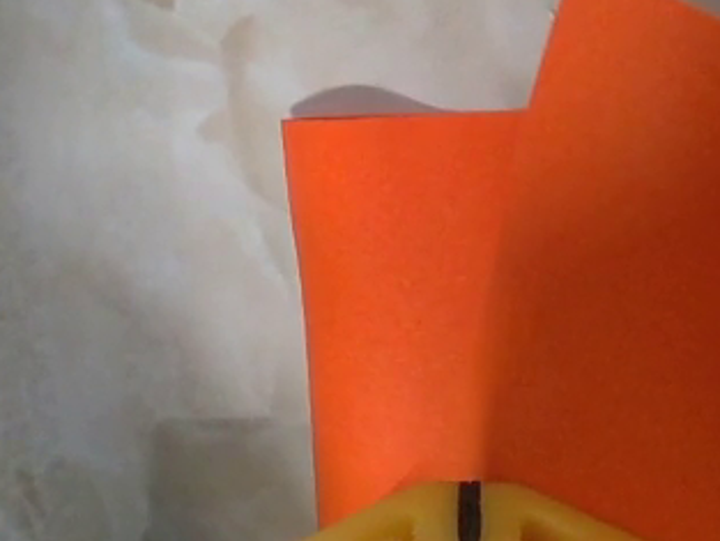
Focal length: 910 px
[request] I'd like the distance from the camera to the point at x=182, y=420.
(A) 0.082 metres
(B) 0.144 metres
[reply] (B) 0.144 metres
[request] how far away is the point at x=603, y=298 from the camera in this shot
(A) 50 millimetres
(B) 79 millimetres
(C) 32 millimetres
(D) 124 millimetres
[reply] (B) 79 millimetres
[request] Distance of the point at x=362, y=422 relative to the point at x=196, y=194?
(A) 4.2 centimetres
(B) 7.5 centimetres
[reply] (A) 4.2 centimetres
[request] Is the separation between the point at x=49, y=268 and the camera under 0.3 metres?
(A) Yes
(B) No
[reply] (A) Yes
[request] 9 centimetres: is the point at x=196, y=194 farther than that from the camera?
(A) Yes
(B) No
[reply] (A) Yes
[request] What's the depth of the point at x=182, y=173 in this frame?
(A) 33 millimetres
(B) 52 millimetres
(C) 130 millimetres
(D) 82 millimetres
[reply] (C) 130 millimetres
